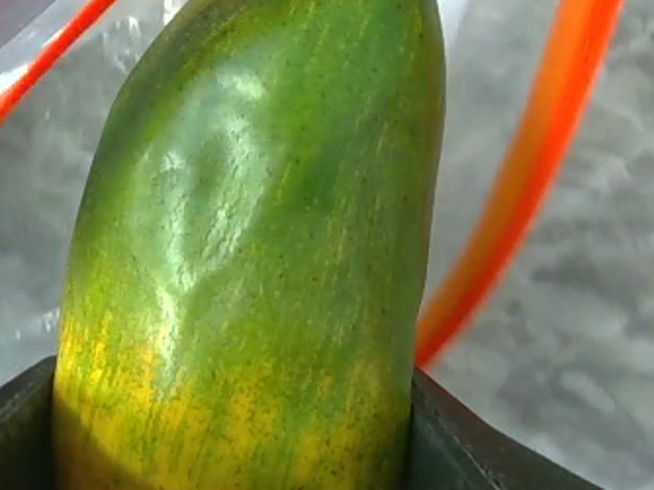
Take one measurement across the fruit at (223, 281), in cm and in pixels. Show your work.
Physical span ≈ 5.5 cm
Endpoints: (69, 264), (417, 304)
Apparent span = √((417 - 69)² + (304 - 264)²) = 350 px
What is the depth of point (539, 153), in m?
0.210
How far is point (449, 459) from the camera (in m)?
0.098
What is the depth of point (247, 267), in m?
0.107
